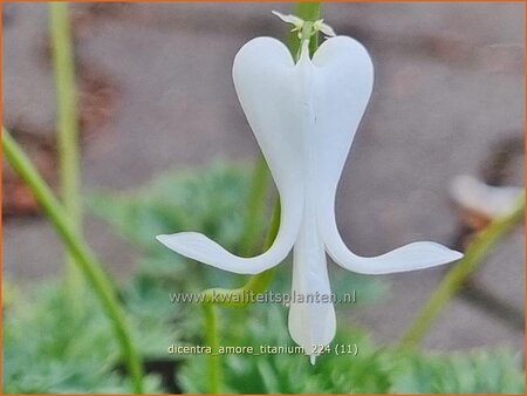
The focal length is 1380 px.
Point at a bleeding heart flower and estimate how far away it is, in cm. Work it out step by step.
Position in the image: (307, 172)
Edge pixels: (298, 20), (316, 355)
Size in the image = √((316 - 298)² + (355 - 20)²) = 335 px
Real size ≈ 2.4 cm
Depth = focal length · real size / size in the image = 1380 · 2.4 / 335 = 9.9 cm
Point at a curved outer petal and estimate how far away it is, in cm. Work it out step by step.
Position in the image: (334, 151)
Edge pixels: (324, 43), (381, 273)
Size in the image = √((381 - 324)² + (273 - 43)²) = 237 px
Real size ≈ 1.7 cm
Depth = focal length · real size / size in the image = 1380 · 1.7 / 237 = 9.9 cm
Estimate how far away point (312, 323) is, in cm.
10.0
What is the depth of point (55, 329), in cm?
14.8
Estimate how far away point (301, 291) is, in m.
0.099
